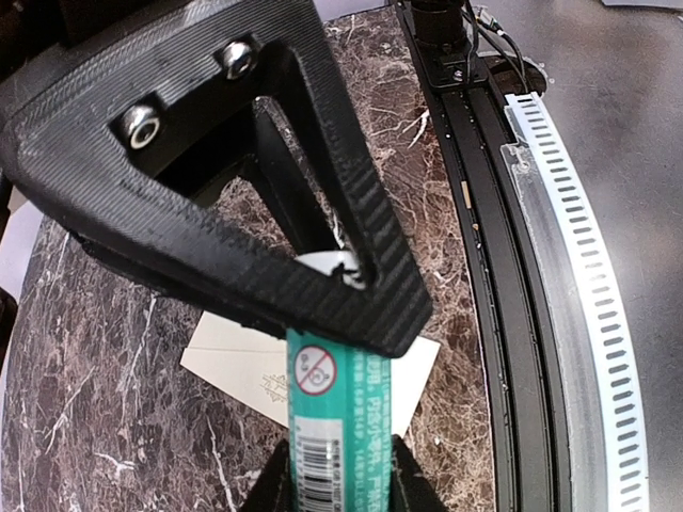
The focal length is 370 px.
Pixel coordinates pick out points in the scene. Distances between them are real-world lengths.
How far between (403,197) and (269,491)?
0.980ft

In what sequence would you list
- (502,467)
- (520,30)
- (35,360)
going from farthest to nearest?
(35,360) > (520,30) > (502,467)

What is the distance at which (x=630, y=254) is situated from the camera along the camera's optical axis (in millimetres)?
242

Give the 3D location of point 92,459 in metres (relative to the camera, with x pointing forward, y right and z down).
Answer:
(0.317, -0.279, 0.234)

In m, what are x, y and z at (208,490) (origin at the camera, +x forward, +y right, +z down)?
(0.272, -0.112, 0.210)

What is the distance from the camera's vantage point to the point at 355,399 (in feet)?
0.220

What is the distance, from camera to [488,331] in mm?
264

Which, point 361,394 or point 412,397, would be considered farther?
point 412,397

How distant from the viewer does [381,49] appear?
43.6cm

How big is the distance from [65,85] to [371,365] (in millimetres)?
72

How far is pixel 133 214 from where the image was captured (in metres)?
0.046

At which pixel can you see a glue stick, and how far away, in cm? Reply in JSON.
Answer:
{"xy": [336, 416], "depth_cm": 6.6}

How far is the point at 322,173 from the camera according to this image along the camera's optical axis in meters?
0.070

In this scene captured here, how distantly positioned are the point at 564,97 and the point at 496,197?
6.38 inches

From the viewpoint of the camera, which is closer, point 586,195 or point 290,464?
point 290,464

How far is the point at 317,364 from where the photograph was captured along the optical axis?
0.229 feet

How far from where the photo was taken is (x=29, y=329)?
1.448 feet

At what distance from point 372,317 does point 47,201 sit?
0.058 meters
